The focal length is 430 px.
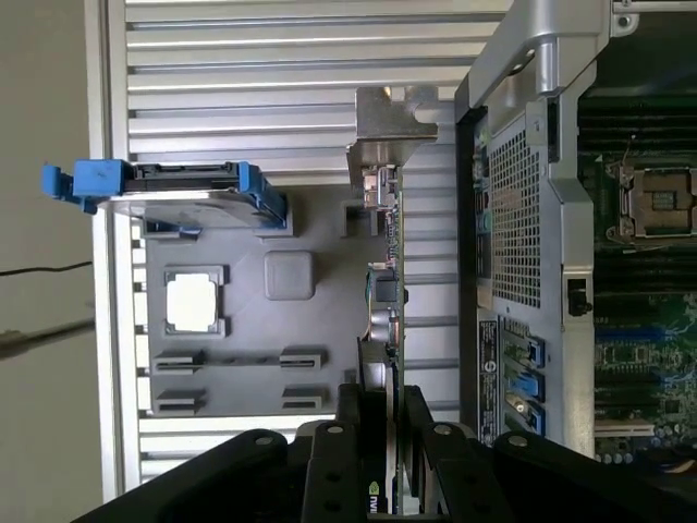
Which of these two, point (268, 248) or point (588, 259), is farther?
point (268, 248)

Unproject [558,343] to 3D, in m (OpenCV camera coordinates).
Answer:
(0.112, 0.042, 0.230)

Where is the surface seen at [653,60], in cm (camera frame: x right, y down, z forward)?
(21.5, -14.5, 30.0)

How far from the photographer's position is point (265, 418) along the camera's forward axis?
39.7 cm

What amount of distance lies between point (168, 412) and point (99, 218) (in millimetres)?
187

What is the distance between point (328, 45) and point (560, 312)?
0.308 meters

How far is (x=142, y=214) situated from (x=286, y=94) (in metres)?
0.176

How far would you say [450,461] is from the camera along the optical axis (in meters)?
0.096

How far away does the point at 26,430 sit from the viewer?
1232mm

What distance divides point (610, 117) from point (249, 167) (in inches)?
12.69

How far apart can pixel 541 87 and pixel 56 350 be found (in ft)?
4.631

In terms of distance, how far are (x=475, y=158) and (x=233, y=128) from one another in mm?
217

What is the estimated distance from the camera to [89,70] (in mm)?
391

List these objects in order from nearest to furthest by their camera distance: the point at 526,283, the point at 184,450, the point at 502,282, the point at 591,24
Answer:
1. the point at 591,24
2. the point at 526,283
3. the point at 502,282
4. the point at 184,450

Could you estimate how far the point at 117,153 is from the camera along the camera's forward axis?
15.42 inches

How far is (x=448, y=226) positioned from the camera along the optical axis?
0.394 m

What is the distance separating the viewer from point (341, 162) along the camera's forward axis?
15.49 inches

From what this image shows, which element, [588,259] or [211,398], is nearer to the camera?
[588,259]

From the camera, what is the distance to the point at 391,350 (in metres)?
0.163

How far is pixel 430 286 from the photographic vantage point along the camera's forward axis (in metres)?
0.395

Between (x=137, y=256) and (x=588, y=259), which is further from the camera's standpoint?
(x=137, y=256)

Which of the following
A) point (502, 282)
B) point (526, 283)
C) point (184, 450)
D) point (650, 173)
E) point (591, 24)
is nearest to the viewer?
point (591, 24)

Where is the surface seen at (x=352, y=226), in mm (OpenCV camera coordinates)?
(3, -35, 377)
